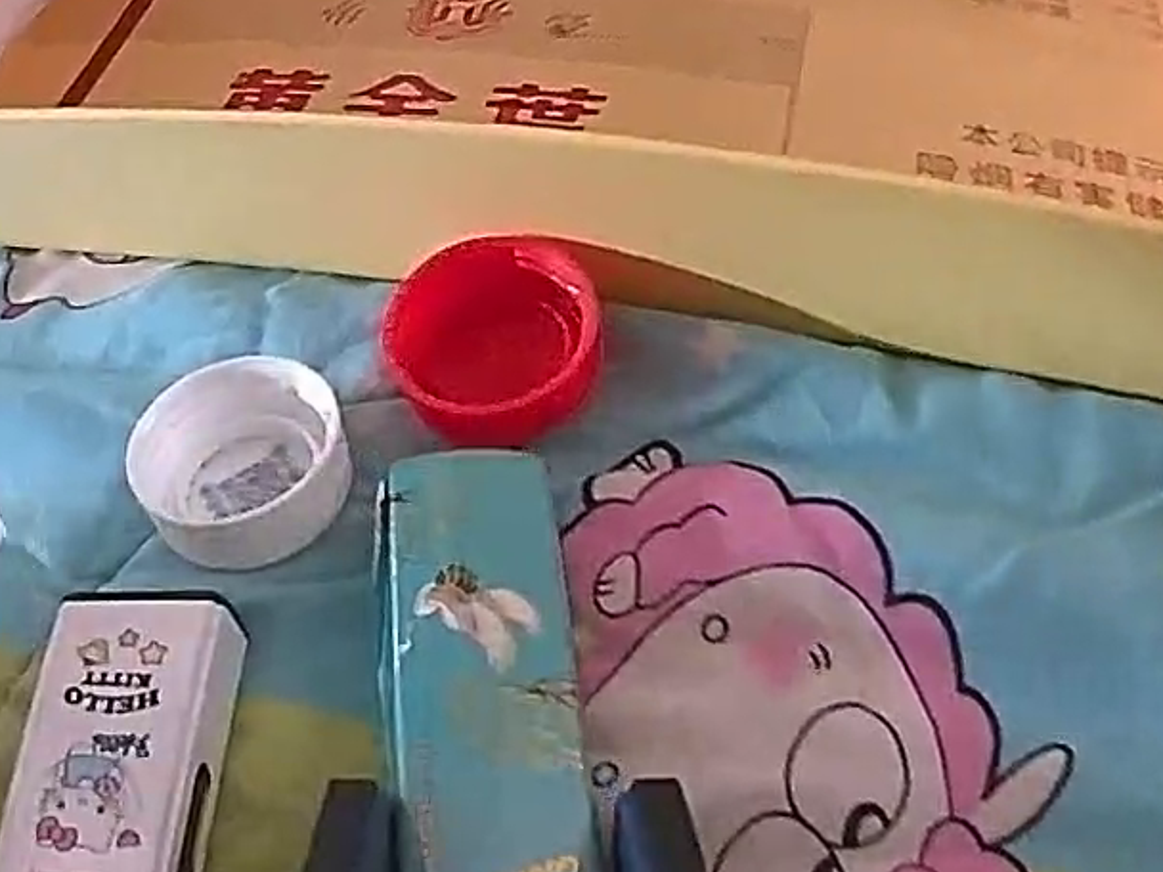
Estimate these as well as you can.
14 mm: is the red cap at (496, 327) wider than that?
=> yes
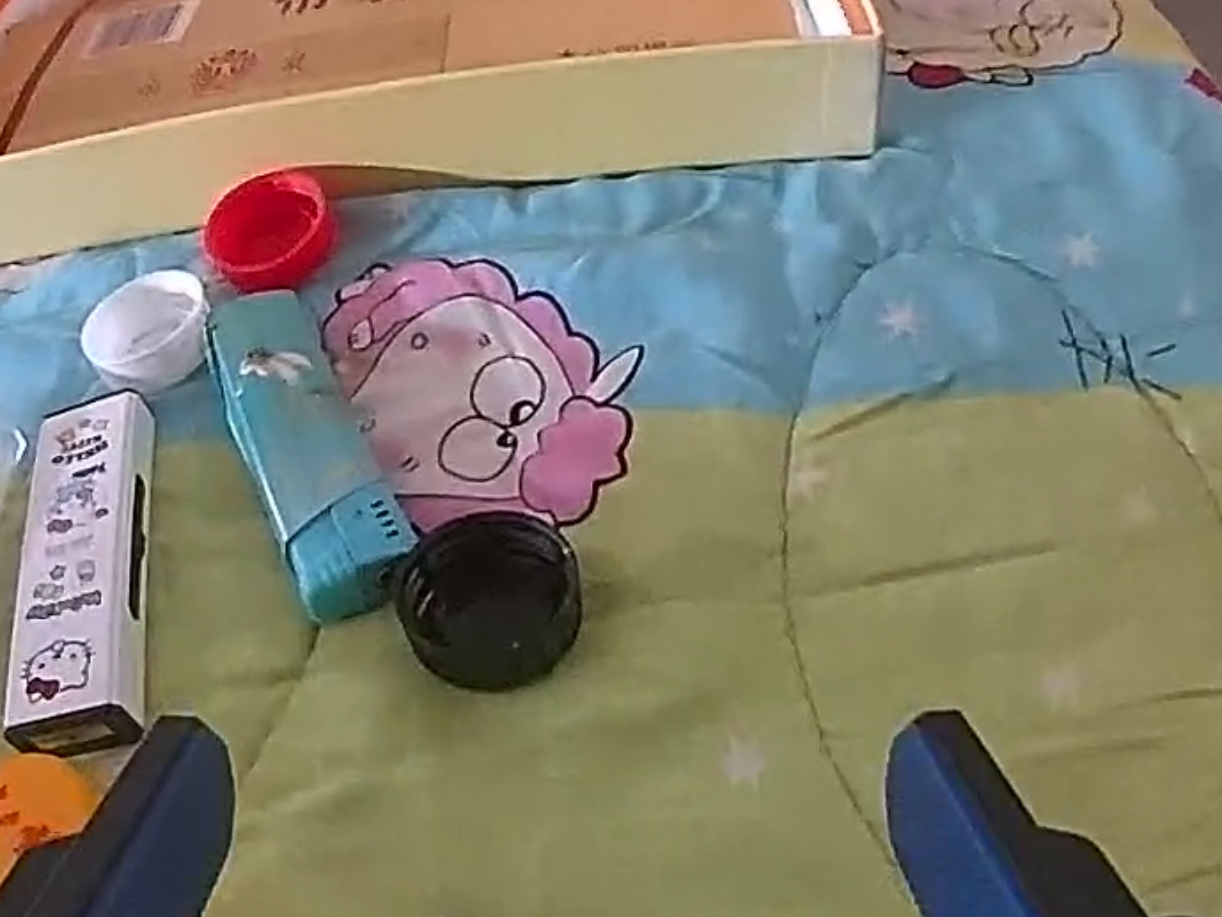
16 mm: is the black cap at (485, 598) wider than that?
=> yes
